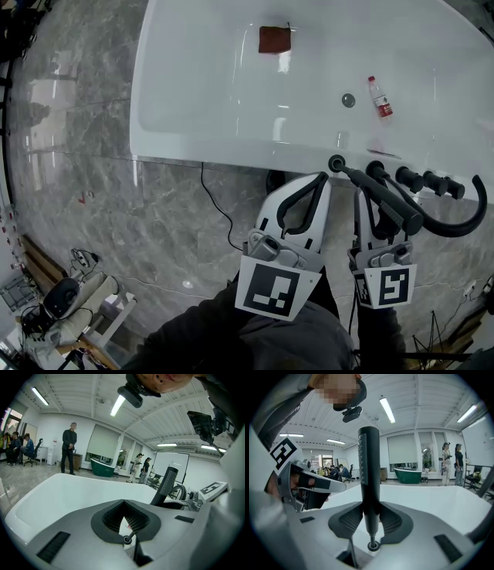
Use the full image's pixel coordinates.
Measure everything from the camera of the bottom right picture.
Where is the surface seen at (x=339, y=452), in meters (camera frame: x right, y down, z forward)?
(-2.721, -1.763, 4.303)

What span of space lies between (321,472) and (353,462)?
2.459m

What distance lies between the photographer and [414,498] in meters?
0.528

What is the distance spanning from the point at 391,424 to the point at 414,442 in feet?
4.766

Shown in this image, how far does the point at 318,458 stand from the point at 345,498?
4637 millimetres

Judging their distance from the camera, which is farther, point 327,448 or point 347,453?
point 347,453

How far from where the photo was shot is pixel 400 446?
107.95 inches

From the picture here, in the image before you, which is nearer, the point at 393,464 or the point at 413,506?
the point at 413,506

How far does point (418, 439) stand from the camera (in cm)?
218.8

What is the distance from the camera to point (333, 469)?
325.4cm

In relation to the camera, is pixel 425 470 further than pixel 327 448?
No

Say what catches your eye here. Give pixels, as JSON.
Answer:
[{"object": "holder ring", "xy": [374, 545]}]

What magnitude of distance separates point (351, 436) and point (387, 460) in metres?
2.598

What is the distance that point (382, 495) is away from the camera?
718mm

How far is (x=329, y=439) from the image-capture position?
90.24 inches

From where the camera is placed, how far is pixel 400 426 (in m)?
2.274

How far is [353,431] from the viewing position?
259.6 cm

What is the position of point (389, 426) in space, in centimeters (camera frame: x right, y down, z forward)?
(88.0, -232.4, 237.5)
